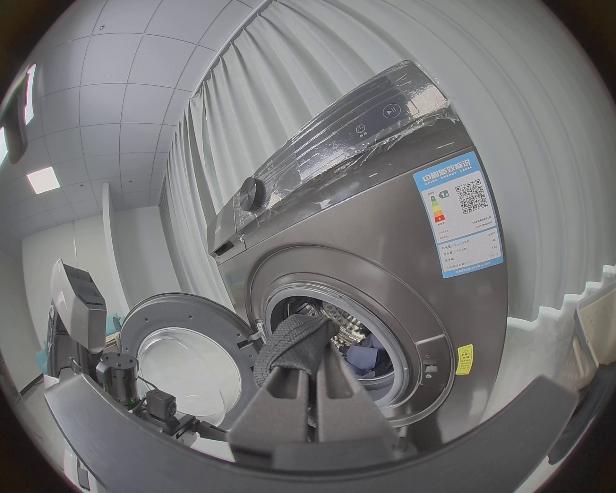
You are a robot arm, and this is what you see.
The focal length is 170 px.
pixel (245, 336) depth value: 37.5 centimetres
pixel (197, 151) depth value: 135.2 centimetres
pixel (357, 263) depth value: 20.6 centimetres
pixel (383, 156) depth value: 14.8 centimetres
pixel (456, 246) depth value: 12.9 centimetres
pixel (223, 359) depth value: 35.0 centimetres
